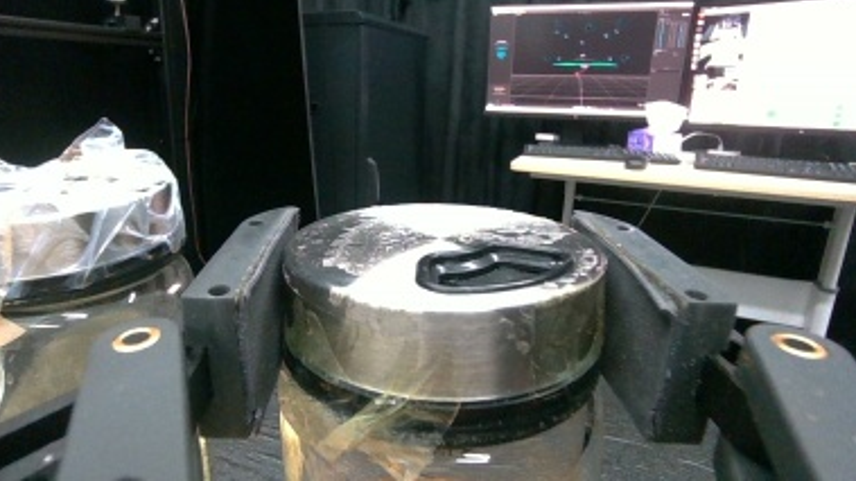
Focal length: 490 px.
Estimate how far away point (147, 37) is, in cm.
129.0
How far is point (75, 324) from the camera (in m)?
0.11
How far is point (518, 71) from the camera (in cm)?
164.1
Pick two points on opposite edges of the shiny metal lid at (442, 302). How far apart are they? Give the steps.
Real size ≈ 4.8 cm
Endpoints: (293, 298), (602, 308)
Apparent size = sqrt((602 - 293)^2 + (308 - 298)^2) = 309 px
